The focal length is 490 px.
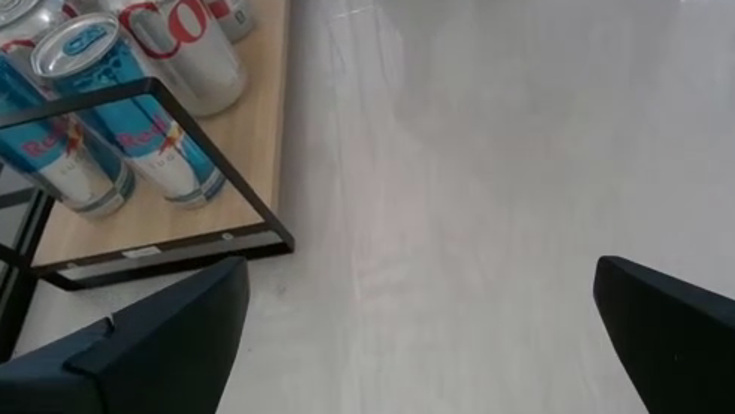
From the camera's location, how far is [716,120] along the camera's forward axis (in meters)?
0.353

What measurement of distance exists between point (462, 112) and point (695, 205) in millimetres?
188

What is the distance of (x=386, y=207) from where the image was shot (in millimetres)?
384

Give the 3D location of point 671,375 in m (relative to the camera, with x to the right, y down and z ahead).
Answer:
(0.053, 0.029, 0.083)

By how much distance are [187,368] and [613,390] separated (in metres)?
0.275

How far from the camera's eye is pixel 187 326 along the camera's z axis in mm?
80

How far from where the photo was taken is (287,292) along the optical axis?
36.5cm

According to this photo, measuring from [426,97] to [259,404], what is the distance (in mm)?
284

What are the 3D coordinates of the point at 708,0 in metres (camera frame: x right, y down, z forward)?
(0.304, -0.184, 0.414)

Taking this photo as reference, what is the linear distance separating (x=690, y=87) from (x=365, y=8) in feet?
1.069

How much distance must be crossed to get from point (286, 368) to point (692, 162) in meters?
0.324

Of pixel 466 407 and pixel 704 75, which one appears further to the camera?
pixel 704 75

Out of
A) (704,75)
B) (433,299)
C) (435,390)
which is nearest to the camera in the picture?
(435,390)

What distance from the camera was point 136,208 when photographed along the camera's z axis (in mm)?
378

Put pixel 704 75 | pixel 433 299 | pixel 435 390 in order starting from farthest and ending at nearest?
pixel 704 75
pixel 433 299
pixel 435 390

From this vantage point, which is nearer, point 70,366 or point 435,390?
point 70,366

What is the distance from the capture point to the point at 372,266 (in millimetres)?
360

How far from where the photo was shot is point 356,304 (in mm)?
347

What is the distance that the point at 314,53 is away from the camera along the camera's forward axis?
0.506 m

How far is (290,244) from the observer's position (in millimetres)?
373

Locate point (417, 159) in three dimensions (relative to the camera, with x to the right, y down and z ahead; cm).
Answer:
(4.2, -4.0, 40.2)

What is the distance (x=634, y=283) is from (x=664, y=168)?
0.304m
